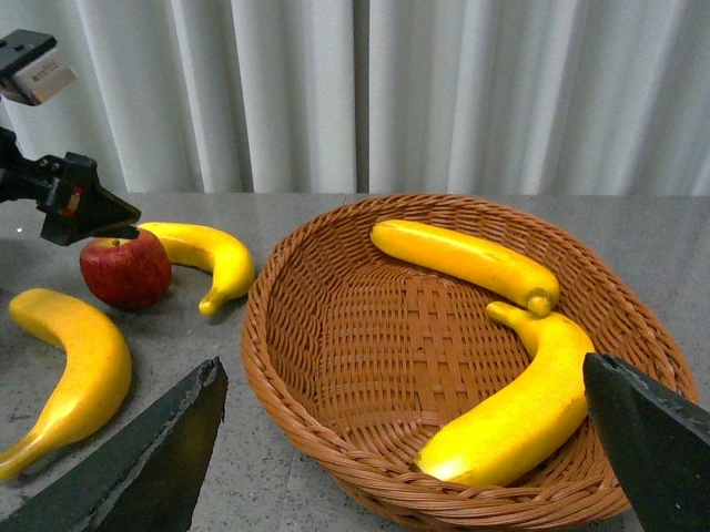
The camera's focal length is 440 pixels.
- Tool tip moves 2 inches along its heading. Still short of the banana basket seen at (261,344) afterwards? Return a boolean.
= True
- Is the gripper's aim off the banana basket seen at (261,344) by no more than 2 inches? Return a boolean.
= False
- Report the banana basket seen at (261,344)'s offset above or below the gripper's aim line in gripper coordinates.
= Down by 3.7 inches
